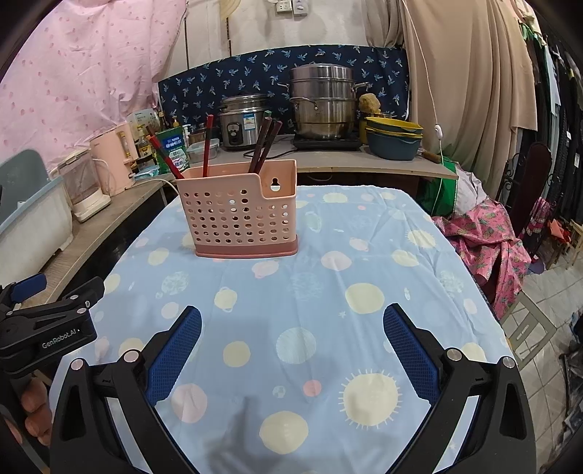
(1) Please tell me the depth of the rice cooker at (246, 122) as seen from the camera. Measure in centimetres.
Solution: 86.4 centimetres.
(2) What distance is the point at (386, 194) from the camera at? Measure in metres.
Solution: 0.561 metres.
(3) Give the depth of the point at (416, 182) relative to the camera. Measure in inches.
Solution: 31.2 inches.
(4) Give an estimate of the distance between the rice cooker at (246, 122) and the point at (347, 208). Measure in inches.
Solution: 26.1 inches.
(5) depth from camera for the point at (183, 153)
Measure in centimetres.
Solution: 74.5 centimetres.
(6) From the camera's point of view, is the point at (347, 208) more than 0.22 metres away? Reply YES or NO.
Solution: YES.
